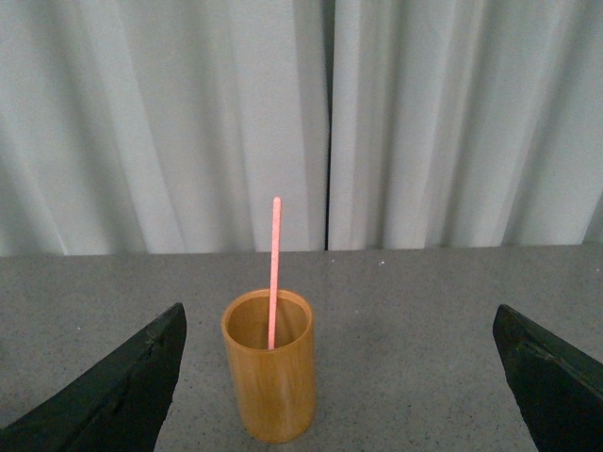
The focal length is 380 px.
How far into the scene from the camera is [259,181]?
23.54 inches

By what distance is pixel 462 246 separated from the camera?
27.66 inches

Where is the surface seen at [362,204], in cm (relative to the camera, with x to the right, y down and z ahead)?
(10.0, -4.4, 62.8)

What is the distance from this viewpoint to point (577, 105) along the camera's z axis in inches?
22.00

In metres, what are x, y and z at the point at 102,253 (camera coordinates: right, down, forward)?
(-0.361, 0.041, 0.673)

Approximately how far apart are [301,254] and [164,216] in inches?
9.44

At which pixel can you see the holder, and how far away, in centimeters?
(270, 376), 31.1 centimeters

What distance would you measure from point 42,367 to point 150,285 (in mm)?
174

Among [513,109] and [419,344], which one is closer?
[419,344]

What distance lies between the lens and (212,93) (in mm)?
558

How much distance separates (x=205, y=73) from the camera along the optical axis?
1.764 feet

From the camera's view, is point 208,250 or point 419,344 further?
point 208,250

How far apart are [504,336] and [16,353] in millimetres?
571

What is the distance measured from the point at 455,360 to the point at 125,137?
54.7 centimetres

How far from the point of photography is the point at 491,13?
1.692ft

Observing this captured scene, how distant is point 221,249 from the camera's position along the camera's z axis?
2.245 feet

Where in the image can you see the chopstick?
(274, 263)

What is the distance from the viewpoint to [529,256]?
0.64 meters

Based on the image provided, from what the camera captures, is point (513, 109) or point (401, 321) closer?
point (401, 321)
